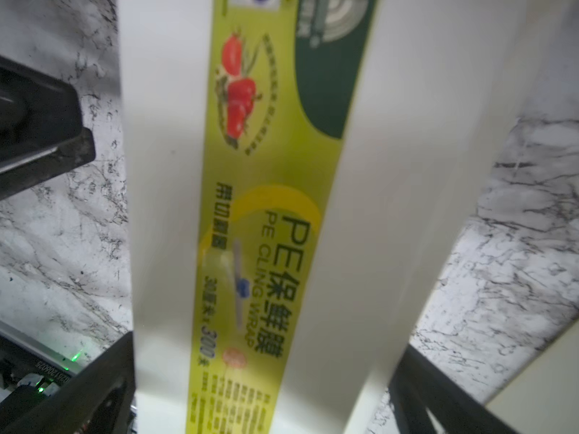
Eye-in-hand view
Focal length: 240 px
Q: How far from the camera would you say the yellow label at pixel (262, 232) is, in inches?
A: 2.3 in or so.
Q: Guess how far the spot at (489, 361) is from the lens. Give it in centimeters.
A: Around 16.7 cm.
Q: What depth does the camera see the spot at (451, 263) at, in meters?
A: I'd say 0.152 m.
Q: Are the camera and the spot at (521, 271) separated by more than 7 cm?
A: yes
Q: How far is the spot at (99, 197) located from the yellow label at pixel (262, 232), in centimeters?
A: About 17.7 cm apart.
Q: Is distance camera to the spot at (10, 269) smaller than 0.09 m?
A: no
